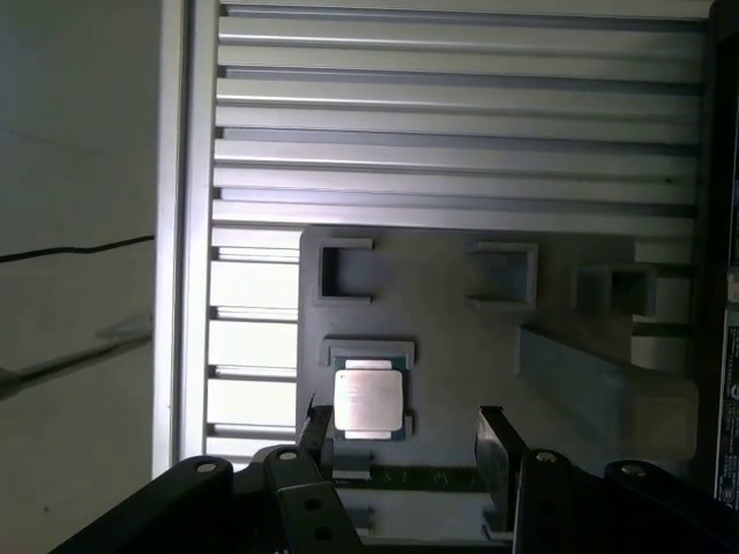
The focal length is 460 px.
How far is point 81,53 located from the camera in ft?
3.688

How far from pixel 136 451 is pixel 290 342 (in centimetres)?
107.5

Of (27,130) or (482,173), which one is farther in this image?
(27,130)

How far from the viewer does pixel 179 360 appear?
1.005ft

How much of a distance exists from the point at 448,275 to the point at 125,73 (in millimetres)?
1178

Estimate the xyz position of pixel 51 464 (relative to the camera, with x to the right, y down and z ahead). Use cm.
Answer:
(-81.8, 46.7, 115.7)

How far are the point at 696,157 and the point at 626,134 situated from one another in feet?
0.159

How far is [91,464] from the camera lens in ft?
3.783

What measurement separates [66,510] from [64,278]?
0.598 meters

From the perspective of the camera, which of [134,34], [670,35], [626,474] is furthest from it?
[134,34]

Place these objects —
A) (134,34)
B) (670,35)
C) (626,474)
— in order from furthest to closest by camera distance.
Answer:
(134,34) → (670,35) → (626,474)

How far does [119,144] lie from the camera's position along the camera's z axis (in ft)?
3.693

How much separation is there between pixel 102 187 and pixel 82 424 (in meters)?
0.601

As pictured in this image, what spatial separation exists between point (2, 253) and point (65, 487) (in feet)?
2.030

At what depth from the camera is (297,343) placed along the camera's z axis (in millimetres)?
296

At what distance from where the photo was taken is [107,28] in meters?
1.121

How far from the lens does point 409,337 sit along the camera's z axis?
11.62 inches

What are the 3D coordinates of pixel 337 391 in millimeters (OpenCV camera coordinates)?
(-20, 67, 281)

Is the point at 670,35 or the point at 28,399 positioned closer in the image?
the point at 670,35

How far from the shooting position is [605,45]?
293 millimetres

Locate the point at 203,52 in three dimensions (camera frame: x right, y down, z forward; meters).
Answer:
(-0.109, -0.151, 0.296)

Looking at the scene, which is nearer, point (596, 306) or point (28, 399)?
point (596, 306)

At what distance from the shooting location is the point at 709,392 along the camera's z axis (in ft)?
0.937
